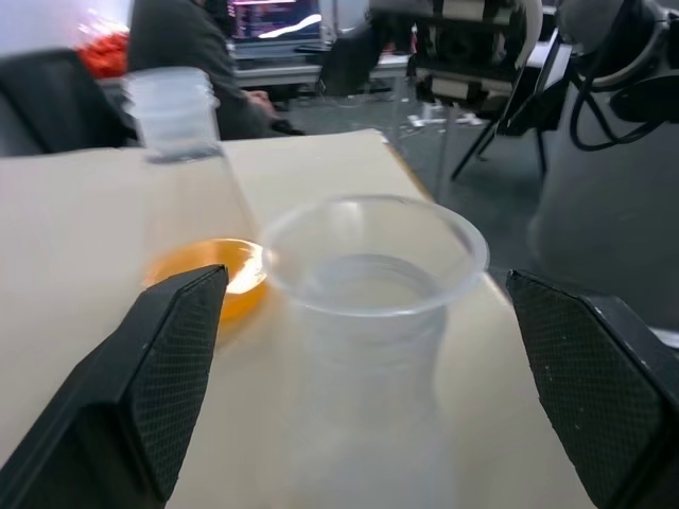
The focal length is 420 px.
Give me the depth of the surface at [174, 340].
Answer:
It's about 68mm away.
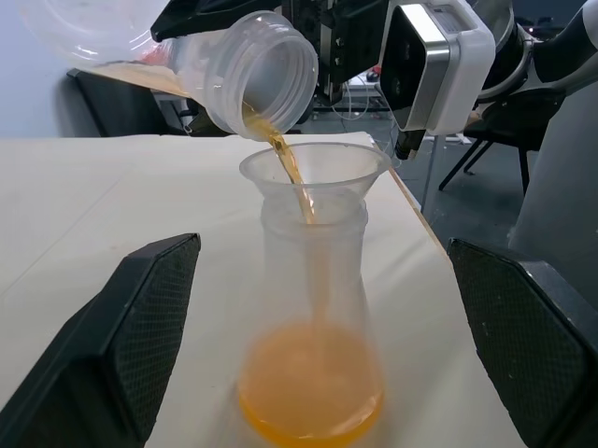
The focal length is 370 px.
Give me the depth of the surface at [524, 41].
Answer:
It's about 273mm away.
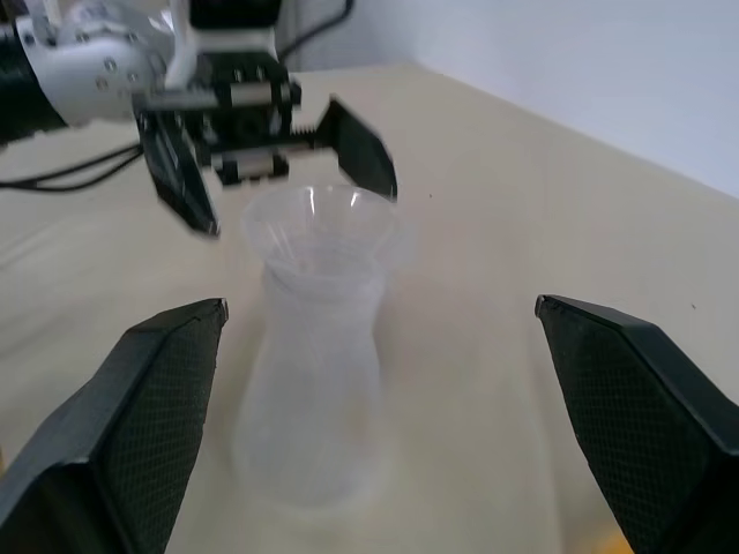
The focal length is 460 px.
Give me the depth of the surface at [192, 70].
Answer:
It's about 209mm away.
